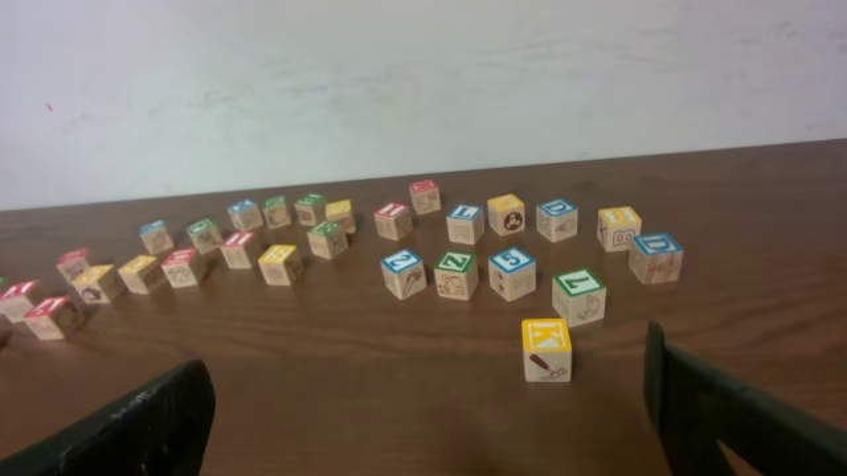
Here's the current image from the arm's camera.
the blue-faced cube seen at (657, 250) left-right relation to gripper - Right
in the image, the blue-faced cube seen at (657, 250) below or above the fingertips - Above
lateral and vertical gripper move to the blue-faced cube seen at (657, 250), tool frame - Right: 19 cm and down: 8 cm
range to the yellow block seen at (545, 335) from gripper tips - 22 cm
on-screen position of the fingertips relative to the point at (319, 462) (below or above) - Above
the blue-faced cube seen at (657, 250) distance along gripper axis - 24 cm
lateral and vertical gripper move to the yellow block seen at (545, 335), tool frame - Right: 8 cm and down: 11 cm
